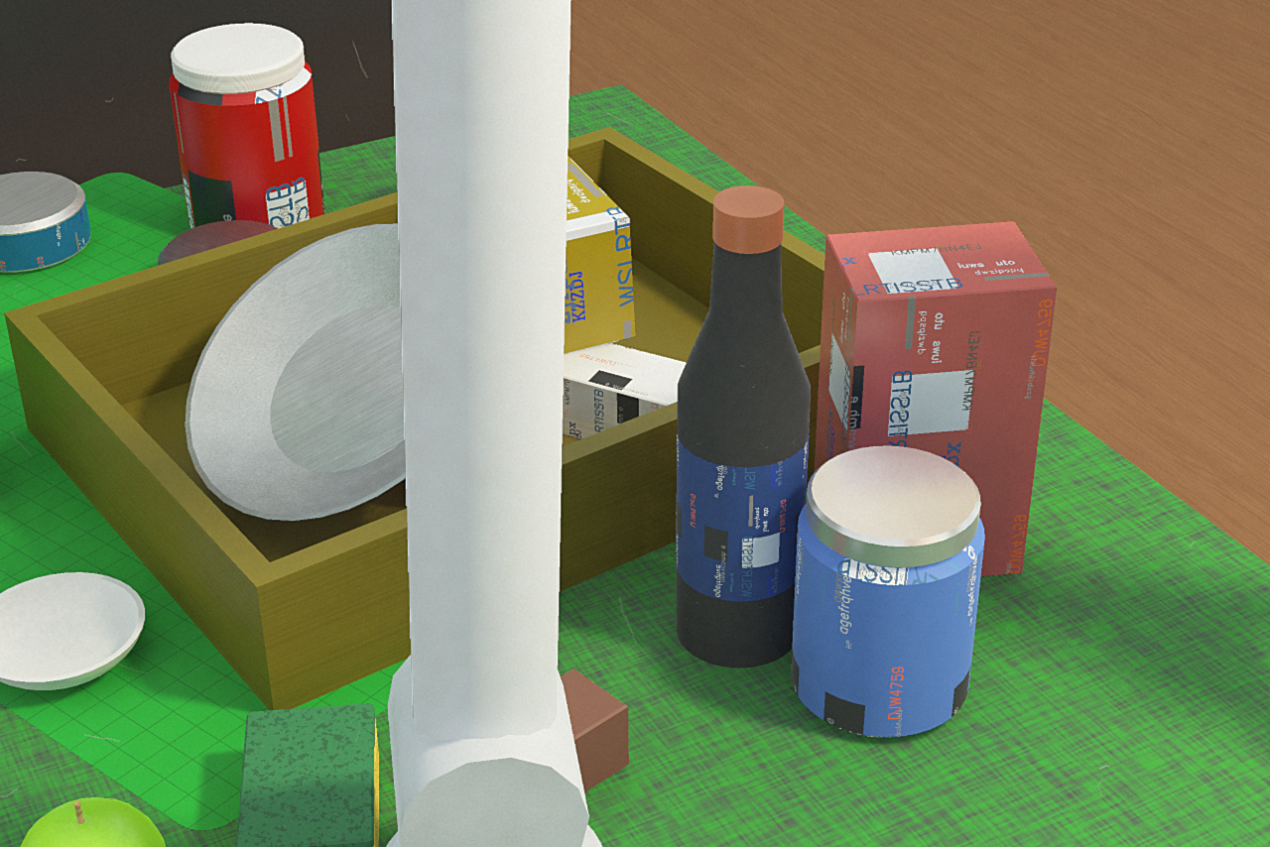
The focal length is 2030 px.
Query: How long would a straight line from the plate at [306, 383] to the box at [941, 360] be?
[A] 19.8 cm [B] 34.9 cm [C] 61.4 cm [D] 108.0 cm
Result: B
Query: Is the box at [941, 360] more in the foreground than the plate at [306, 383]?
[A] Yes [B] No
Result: A
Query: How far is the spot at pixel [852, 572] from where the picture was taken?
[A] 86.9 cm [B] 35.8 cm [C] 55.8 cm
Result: A
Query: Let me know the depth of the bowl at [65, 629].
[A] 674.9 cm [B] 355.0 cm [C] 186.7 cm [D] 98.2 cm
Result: D
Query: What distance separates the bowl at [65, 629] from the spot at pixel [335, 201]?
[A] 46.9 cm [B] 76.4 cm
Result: A
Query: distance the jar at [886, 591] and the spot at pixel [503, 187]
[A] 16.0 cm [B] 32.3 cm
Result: B
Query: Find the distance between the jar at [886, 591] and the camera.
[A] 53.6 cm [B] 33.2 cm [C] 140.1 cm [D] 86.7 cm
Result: D
